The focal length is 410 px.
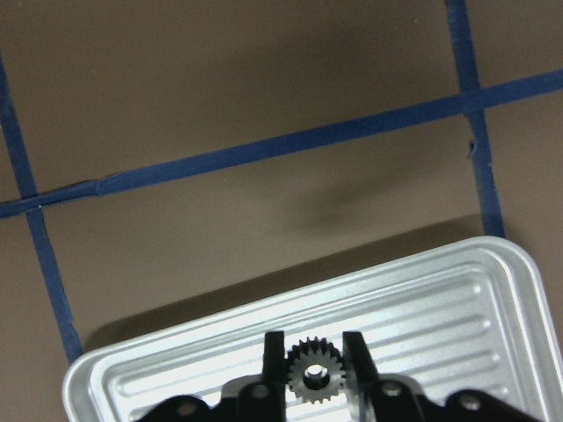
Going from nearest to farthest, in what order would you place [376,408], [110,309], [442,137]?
[376,408], [442,137], [110,309]

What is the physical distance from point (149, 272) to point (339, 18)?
16.8 centimetres

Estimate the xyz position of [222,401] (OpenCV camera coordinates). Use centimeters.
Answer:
(-1.6, 5.1, 10.9)

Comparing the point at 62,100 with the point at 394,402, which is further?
the point at 62,100

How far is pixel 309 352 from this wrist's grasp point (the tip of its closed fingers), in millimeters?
22

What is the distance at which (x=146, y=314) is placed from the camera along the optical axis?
0.23 m

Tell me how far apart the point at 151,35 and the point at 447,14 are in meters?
0.15

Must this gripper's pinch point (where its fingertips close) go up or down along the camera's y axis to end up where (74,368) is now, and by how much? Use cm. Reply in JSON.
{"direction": "down", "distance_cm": 2.9}

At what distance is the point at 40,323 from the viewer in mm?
234

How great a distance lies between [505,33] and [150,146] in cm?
18.9

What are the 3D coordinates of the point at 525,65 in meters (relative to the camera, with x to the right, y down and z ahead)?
(0.120, -0.072, 0.202)

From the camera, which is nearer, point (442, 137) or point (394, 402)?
point (394, 402)

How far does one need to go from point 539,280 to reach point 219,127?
0.18 metres

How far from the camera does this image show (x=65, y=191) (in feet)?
0.74

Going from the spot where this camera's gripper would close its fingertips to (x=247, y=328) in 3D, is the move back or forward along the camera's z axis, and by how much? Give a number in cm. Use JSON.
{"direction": "forward", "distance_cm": 6.3}

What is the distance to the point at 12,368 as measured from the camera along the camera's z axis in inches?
9.35

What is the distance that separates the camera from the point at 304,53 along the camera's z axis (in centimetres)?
20.9

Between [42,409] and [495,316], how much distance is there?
10.29 inches

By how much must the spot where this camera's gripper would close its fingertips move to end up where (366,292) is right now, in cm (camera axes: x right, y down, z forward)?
(3.2, -1.4, 5.7)

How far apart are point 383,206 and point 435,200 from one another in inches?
1.05

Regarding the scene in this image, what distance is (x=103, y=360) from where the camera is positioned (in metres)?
0.23

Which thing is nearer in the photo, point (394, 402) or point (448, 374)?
point (394, 402)

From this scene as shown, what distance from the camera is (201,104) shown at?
0.21 meters

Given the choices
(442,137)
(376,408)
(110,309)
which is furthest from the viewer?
(110,309)

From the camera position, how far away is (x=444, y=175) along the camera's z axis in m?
0.21

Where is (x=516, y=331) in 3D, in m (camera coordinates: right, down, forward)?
(0.121, 0.062, 0.212)

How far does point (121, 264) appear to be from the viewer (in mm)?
227
